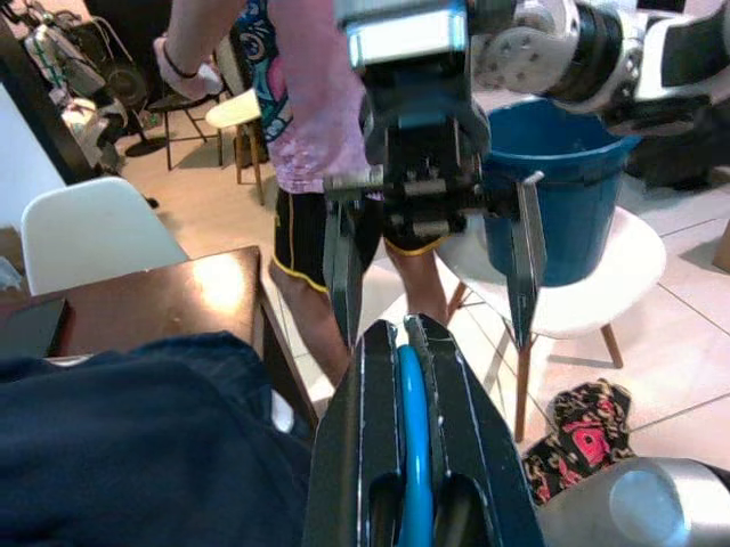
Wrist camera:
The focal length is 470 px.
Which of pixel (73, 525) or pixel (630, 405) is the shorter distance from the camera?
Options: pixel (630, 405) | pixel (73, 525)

pixel (73, 525)

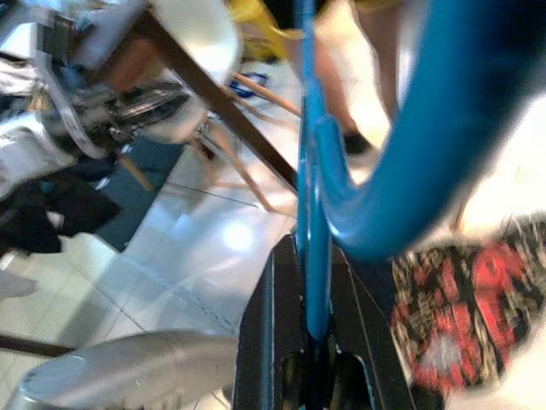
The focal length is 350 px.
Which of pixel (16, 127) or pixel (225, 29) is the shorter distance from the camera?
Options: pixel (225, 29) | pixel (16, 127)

pixel (16, 127)

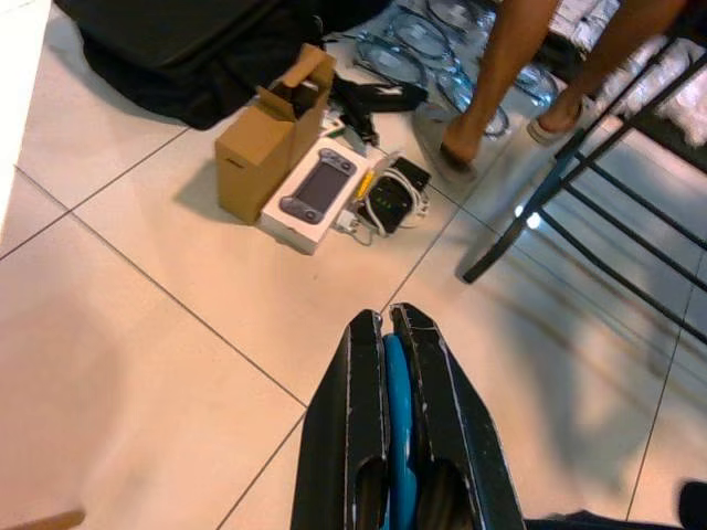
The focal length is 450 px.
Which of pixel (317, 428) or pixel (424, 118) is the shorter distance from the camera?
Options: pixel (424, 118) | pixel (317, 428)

pixel (317, 428)

